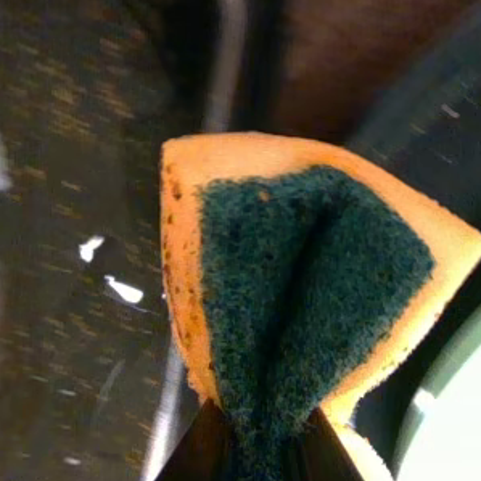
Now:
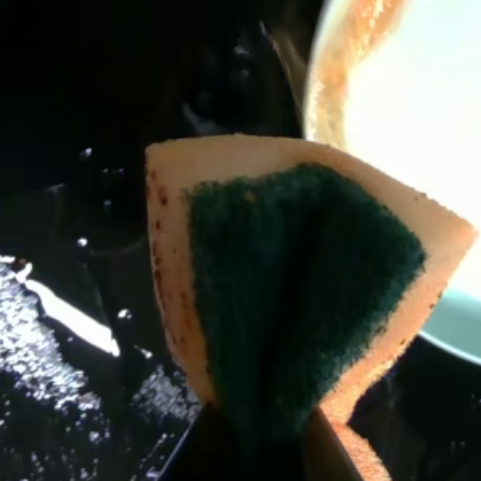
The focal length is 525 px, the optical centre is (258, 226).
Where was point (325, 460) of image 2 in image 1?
on the gripper
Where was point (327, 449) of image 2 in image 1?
on the gripper
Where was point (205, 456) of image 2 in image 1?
on the gripper
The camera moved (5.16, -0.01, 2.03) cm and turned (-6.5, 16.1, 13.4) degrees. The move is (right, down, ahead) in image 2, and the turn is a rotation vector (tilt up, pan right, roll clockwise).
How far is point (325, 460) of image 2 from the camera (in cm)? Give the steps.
Match in image 1: it moves with the camera, so can't triangulate
Estimated depth ≈ 6.5 cm
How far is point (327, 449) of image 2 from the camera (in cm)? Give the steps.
Match in image 1: it moves with the camera, so can't triangulate
Estimated depth ≈ 6.8 cm
